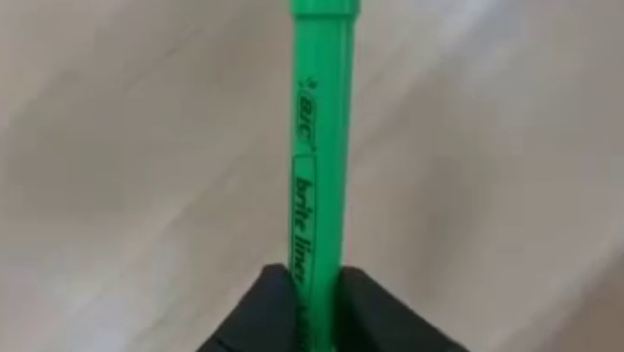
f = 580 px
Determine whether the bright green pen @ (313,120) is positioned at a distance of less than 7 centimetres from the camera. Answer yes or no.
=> no
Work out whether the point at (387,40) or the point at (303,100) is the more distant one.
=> the point at (387,40)
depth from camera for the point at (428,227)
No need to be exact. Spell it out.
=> fifteen centimetres
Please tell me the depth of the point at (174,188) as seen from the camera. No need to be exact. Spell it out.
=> fourteen centimetres
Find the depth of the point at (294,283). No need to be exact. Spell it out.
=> ten centimetres
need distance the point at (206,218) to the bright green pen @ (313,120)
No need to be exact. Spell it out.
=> six centimetres
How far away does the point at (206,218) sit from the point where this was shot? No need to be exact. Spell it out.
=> fifteen centimetres
